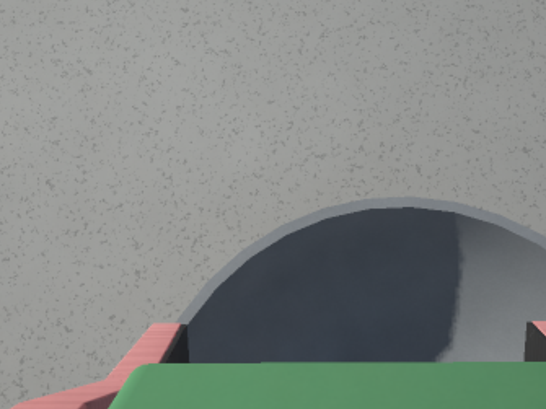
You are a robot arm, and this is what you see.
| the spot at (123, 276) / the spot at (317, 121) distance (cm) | 9.2 |
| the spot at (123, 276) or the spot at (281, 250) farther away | spot at (123, 276) |
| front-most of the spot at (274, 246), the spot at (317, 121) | spot at (274, 246) |
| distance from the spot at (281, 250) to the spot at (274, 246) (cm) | 0.4 |
